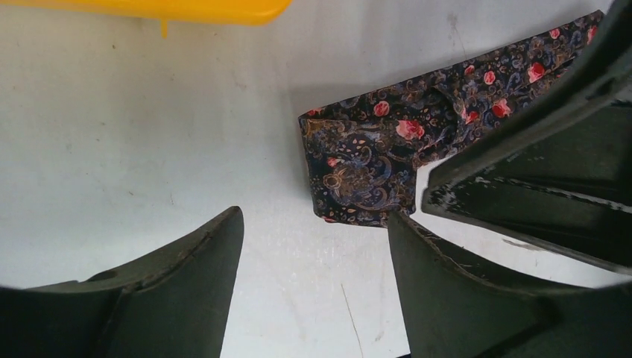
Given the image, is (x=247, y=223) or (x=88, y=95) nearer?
(x=88, y=95)

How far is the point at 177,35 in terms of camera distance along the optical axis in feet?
0.537

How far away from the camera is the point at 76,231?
0.156m

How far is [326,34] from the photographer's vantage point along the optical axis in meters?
0.198

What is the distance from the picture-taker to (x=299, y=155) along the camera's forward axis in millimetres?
201

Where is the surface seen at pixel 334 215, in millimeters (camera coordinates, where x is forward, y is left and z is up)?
(180, -9, -20)

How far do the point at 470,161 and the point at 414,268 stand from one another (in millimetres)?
64

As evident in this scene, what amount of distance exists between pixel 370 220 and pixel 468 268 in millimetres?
96

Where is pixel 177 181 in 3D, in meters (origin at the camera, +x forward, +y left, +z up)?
(0.173, 0.076, -0.001)

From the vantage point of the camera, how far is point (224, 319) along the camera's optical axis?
0.125m

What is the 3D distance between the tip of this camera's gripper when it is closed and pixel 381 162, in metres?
0.053

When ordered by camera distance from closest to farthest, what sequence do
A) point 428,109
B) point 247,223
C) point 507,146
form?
1. point 507,146
2. point 247,223
3. point 428,109

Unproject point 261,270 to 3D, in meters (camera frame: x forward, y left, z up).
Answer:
(0.200, 0.036, -0.057)

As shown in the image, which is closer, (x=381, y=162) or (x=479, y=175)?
(x=479, y=175)

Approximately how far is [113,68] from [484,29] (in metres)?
0.261

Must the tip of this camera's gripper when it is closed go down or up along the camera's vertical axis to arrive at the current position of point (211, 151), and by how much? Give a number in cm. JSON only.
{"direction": "up", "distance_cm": 3.3}

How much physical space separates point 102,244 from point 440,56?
0.814ft

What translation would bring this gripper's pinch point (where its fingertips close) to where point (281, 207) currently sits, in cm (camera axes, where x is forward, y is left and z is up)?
(5.1, 2.1, 0.0)

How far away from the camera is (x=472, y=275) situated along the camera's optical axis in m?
0.075

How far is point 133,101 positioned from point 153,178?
4.0 cm

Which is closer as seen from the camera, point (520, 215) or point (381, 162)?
point (520, 215)

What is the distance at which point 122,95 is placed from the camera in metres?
0.157

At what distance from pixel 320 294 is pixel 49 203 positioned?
0.530ft

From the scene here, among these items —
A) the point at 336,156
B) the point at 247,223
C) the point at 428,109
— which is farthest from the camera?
the point at 428,109

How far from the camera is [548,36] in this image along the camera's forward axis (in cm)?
27.5

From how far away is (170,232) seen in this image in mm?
174

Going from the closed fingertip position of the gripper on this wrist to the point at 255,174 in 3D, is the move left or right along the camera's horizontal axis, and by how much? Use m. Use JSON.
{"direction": "left", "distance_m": 0.035}
